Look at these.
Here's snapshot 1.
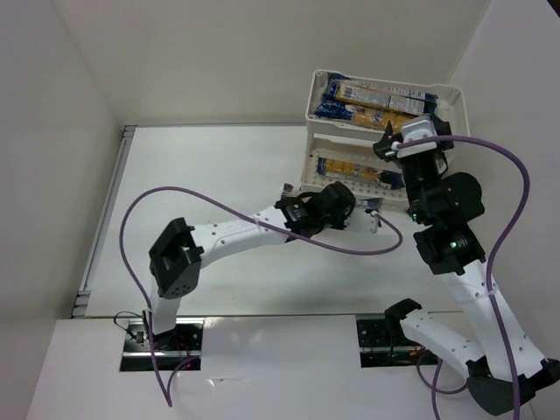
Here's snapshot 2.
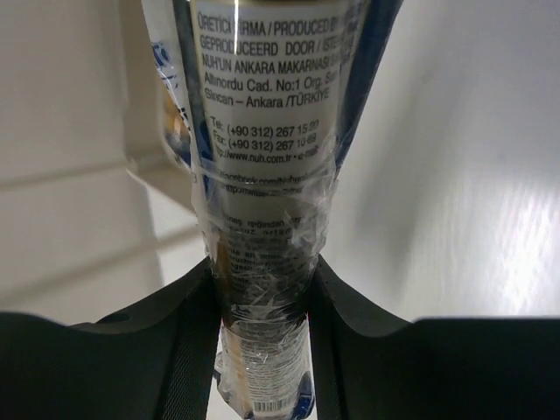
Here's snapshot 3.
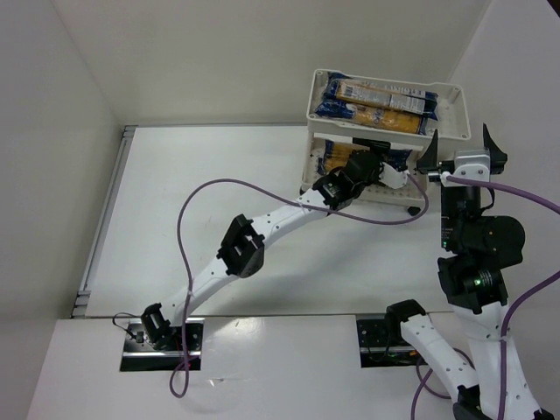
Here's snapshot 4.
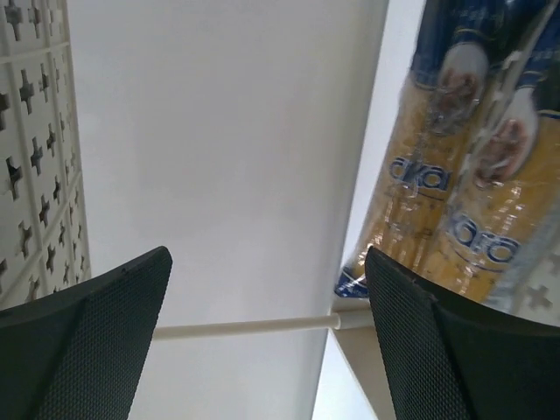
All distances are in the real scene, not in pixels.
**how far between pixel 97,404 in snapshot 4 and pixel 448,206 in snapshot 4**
212 mm

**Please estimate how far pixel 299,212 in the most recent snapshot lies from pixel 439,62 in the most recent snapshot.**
299 mm

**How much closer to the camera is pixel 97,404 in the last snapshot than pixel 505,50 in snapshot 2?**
109 mm

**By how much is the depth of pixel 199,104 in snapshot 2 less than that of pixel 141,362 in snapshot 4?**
47 mm

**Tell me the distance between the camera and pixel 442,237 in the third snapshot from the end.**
258 mm

